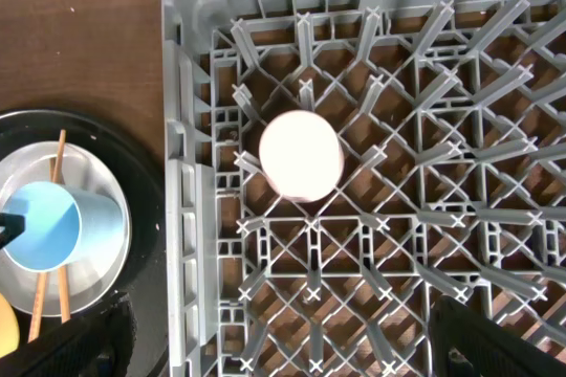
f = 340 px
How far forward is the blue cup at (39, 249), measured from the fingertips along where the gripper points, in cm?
About 17.7 centimetres
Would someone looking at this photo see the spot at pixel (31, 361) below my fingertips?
Yes
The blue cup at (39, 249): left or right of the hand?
Left
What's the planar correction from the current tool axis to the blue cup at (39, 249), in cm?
Left by 21.3 centimetres, down by 10.4 centimetres
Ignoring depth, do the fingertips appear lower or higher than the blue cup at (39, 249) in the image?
Lower
